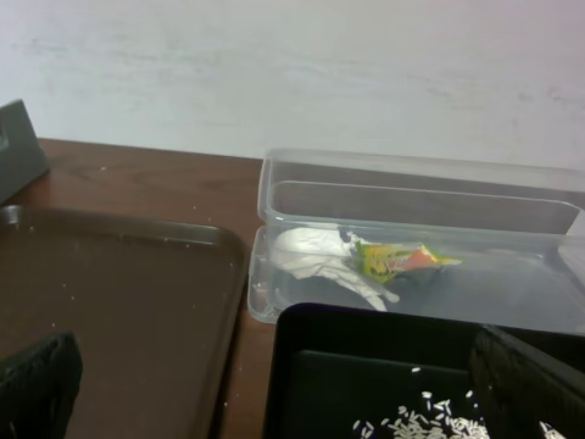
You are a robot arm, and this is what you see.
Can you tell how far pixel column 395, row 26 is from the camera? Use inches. Close to 20.3 inches.
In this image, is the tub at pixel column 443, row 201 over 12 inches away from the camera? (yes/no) yes
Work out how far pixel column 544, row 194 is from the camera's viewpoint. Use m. Maybe 0.401 meters.
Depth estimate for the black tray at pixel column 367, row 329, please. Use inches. Estimated at 11.6 inches.
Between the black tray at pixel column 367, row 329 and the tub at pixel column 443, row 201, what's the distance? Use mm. 175 millimeters or so.
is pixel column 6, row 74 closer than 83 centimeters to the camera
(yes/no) yes
